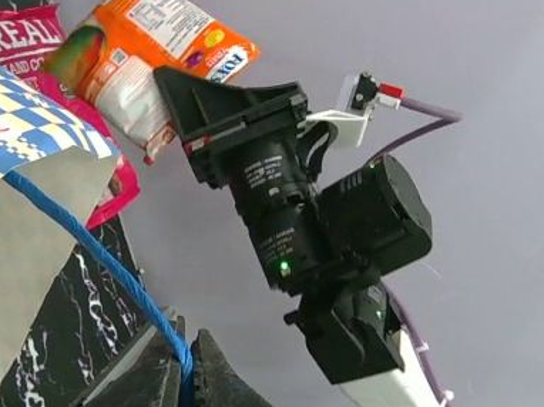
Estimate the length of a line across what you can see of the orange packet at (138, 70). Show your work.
Actual size ~ 12.1 cm
Opposite edges: (100, 111), (198, 8)
Size in pixels = sqrt((198 - 100)**2 + (111 - 8)**2) = 142 px
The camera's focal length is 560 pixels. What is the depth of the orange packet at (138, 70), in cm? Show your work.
Distance from the camera = focal length * actual size / size in pixels = 560 * 12.1 / 142 = 47.7 cm
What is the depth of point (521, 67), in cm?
58.2
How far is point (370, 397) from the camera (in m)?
0.435
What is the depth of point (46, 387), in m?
0.615
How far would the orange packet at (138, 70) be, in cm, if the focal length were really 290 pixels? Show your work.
Distance from the camera = focal length * actual size / size in pixels = 290 * 12.1 / 142 = 24.7 cm
